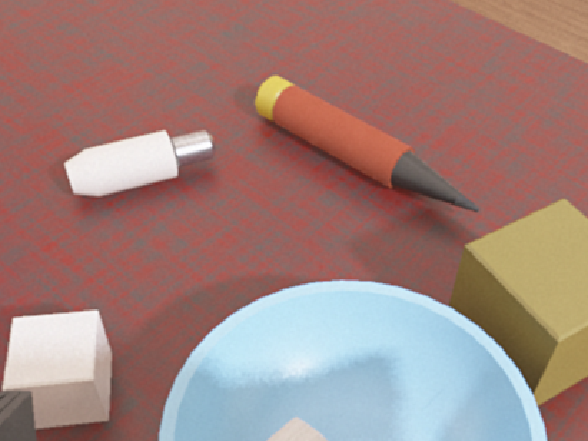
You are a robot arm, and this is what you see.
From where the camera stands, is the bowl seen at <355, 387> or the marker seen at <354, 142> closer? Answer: the bowl
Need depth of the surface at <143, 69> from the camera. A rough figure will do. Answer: 29 centimetres
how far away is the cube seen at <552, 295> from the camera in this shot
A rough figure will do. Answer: 17 centimetres
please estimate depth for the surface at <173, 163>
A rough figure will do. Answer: 24 centimetres
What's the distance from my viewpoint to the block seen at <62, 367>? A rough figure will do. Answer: 17 centimetres
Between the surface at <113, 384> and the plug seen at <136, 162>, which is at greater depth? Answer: the plug seen at <136, 162>
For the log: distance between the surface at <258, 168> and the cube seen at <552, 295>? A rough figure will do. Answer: 11 centimetres
